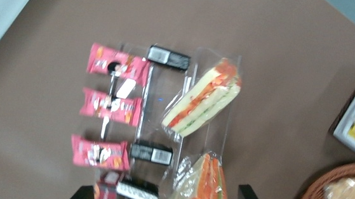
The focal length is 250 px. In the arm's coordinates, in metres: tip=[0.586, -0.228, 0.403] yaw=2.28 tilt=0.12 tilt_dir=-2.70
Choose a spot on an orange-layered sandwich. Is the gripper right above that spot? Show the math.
Orange-layered sandwich: at (197, 197)
Where the gripper would land: (174, 132)
Error right in the picture ~ 0.031 m
Error up in the picture ~ -0.074 m
Picture right, in the arm's axes = (cos(yaw), sin(yaw)) = (cos(2.28), sin(2.28)) = (-0.651, 0.759)
Picture up, in the arm's axes = (-sin(yaw), cos(yaw)) = (-0.759, -0.651)
Move = error right * picture right + error up * picture up = 0.031 * (-0.651, 0.759) + (-0.074) * (-0.759, -0.651) = (0.036, 0.072) m
Target = tip + move = (0.586, -0.228) + (0.036, 0.072) = (0.622, -0.156) m
Length of the move = sqrt(0.036**2 + 0.072**2) = 0.080 m
Lined up (within 0.02 m)? 0.080 >= 0.02, so no
